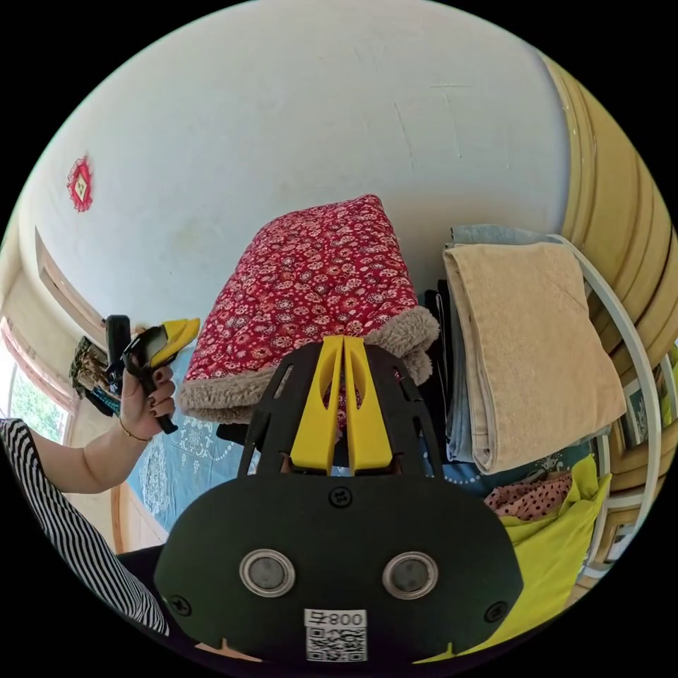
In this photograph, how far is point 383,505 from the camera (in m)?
0.042

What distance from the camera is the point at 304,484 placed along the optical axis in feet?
0.154

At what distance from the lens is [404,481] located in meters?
0.048

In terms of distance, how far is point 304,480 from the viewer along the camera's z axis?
0.048 m

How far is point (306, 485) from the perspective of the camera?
47 millimetres

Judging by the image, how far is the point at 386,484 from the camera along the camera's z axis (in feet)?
0.155

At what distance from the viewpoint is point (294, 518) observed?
0.128 ft

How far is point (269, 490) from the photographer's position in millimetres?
45

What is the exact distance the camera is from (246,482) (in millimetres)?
46
